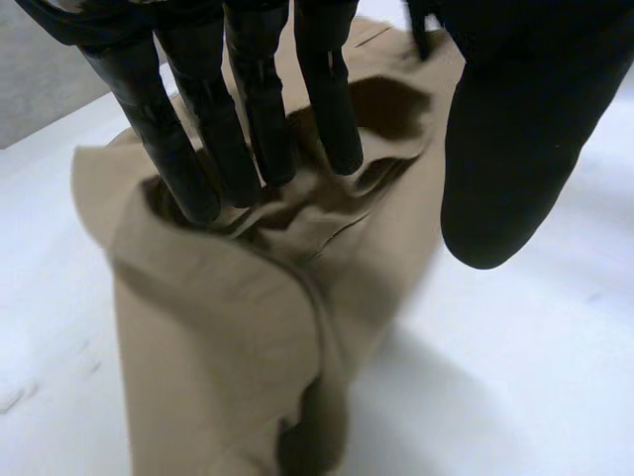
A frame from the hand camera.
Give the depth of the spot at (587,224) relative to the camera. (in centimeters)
36.7cm.

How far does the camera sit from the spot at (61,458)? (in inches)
7.8in.

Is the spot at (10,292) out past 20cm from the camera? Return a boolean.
True

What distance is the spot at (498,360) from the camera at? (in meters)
0.289m.

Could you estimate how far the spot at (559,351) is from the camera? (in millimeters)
290mm.

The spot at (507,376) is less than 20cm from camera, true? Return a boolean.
False

